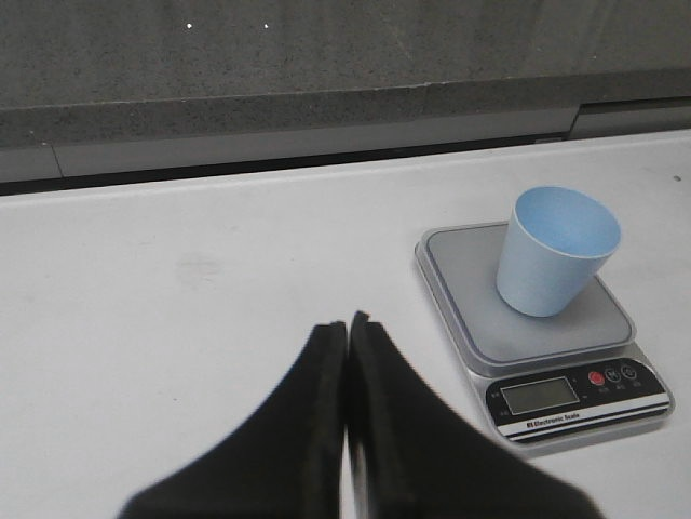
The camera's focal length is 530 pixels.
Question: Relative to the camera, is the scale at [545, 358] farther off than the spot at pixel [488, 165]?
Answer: No

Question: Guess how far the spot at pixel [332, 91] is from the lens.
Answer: 530mm

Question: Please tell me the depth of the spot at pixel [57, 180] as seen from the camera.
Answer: 537mm

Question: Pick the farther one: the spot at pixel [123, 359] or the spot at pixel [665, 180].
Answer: The spot at pixel [665, 180]

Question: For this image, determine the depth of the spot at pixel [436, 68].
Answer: 578mm

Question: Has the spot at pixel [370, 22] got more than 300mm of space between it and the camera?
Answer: Yes

